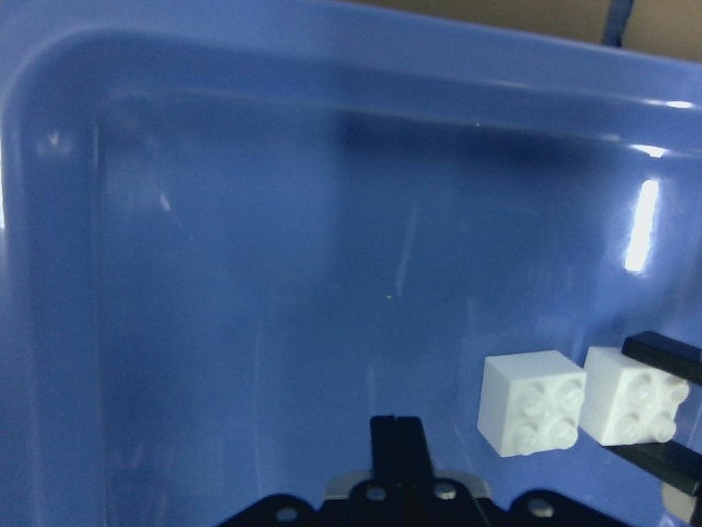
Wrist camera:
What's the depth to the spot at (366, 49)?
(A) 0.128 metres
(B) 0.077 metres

A

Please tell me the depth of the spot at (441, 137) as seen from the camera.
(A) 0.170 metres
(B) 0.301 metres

A

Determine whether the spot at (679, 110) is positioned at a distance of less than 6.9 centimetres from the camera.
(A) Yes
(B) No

B

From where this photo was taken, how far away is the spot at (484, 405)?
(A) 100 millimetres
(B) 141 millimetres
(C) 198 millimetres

C

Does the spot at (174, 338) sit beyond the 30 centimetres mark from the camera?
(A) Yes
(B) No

B

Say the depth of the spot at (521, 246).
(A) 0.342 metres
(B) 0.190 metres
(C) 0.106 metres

B

